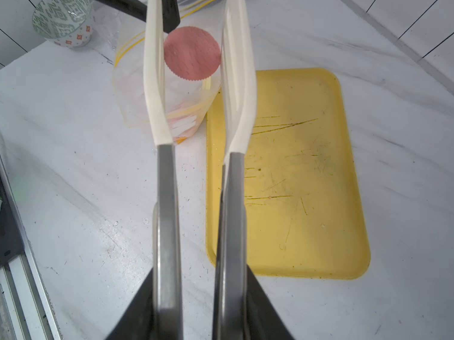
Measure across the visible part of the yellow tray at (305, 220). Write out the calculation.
Physical span ≈ 30.8 cm
Opposite edges: (300, 69), (309, 277)
Span in the image = √((309 - 300)² + (277 - 69)²) = 208 px
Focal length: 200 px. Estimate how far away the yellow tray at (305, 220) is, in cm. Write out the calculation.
Depth = focal length · physical span / span in the image = 200 · 30.8 / 208 = 29.6 cm
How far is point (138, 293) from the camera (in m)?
0.08
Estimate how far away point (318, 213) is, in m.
0.30
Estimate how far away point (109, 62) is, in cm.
40.5
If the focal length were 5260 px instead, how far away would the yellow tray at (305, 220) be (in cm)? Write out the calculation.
Depth = focal length · physical span / span in the image = 5260 · 30.8 / 208 = 778.9 cm
